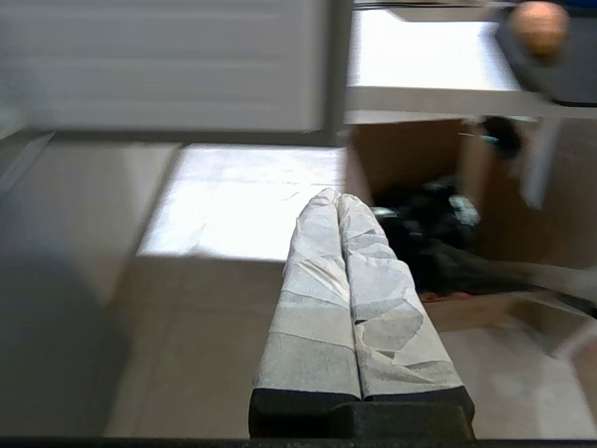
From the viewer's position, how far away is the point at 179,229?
4.758 ft

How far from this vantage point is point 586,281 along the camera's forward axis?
2.813ft

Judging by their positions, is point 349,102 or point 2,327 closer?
point 349,102

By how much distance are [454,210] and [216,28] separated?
1.086 metres

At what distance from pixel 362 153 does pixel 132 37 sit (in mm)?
928

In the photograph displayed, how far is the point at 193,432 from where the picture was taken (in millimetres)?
998

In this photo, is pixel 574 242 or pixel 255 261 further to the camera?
pixel 255 261

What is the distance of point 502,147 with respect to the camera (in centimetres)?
114.3

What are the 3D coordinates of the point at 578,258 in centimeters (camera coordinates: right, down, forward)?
(69.6, 8.6, 101.0)

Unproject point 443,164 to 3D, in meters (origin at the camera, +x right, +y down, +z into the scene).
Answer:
(0.473, -0.196, 1.338)

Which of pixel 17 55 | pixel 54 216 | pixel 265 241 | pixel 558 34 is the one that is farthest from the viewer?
pixel 265 241

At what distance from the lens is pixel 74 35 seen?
1.416 ft

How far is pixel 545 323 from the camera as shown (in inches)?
46.11

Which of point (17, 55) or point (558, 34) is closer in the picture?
point (17, 55)

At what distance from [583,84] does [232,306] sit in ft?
3.313

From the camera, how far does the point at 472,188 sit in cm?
126.5

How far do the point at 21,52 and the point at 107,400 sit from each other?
878 mm

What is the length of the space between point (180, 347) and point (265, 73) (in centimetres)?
92.3

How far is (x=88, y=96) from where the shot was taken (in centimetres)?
48.5

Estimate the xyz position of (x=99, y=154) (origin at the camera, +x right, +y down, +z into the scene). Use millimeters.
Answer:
(-520, -183, 1064)

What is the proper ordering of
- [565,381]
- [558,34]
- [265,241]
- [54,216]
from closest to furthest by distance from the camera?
[558,34] < [54,216] < [565,381] < [265,241]

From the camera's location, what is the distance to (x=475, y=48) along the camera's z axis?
0.630m

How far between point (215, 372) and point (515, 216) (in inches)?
35.37
